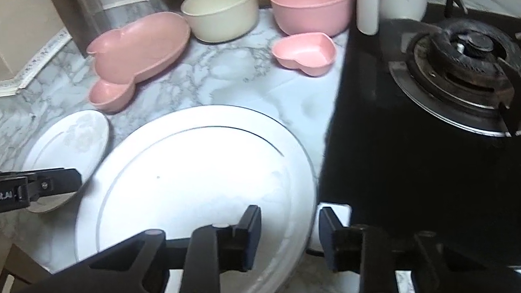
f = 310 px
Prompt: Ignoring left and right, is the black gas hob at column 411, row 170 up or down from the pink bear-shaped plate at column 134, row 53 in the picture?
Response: down

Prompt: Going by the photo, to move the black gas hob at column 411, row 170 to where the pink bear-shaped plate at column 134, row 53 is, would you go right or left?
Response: left

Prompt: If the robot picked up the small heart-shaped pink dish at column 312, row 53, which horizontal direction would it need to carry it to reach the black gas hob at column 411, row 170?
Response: right

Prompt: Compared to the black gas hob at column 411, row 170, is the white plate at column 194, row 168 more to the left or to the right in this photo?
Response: left

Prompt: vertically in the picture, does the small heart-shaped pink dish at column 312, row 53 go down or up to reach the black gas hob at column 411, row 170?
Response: down

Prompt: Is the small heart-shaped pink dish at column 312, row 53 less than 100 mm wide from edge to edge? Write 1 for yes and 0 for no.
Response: 1

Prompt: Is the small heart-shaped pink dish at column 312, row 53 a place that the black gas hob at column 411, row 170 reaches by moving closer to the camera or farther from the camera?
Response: farther

